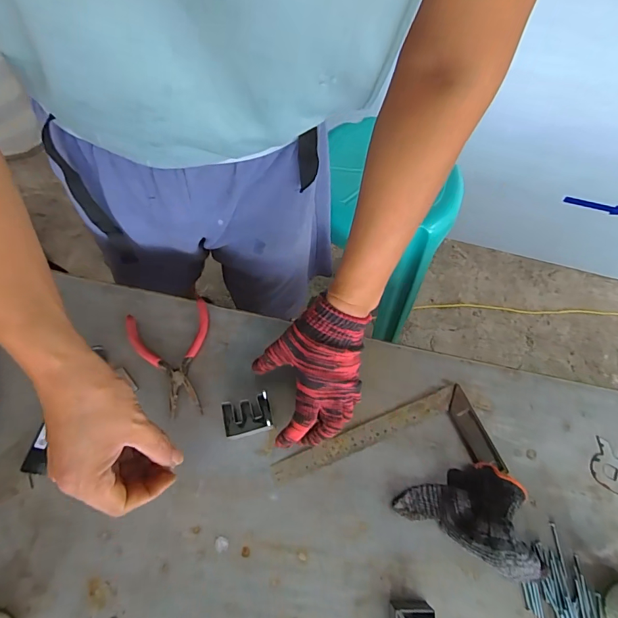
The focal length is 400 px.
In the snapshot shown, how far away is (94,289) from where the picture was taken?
0.517 metres

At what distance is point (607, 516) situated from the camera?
450 millimetres

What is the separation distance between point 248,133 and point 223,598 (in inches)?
17.44

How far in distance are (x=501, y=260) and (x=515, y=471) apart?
1172 millimetres

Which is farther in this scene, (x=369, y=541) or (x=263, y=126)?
(x=369, y=541)

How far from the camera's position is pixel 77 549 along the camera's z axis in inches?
16.25

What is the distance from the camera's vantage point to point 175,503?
0.431m

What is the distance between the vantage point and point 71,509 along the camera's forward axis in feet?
1.397

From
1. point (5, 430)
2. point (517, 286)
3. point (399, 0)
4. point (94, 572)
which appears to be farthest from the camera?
point (517, 286)

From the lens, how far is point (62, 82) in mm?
256

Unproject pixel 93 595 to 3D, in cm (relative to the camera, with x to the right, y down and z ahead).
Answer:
(-21.7, 28.8, 39.8)

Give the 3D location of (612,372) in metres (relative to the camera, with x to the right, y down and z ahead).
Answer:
(1.012, 0.212, 1.318)

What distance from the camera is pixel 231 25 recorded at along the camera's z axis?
0.686 feet

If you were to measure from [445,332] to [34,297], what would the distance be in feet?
4.093

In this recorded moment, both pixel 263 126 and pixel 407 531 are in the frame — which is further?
pixel 407 531

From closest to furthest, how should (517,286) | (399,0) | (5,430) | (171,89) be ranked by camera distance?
(399,0), (171,89), (5,430), (517,286)

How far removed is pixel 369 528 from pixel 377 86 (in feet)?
1.389

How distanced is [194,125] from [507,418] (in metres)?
0.476

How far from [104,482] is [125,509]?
31mm

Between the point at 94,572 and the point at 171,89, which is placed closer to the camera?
the point at 171,89

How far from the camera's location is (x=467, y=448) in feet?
1.550

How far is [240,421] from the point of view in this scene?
464mm

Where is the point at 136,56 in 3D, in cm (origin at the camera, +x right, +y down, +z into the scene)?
(-10.2, -14.9, 23.4)
